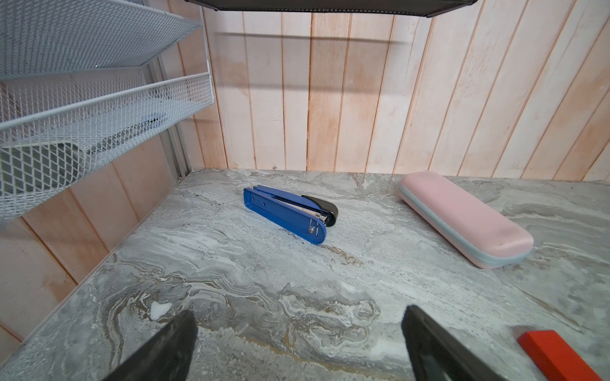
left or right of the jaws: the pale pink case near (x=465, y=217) Right
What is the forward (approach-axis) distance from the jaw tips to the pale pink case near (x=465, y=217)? 16.7 centimetres
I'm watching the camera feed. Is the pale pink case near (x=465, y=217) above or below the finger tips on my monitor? Above
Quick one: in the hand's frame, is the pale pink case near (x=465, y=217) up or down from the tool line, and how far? Down: 5.9 centimetres
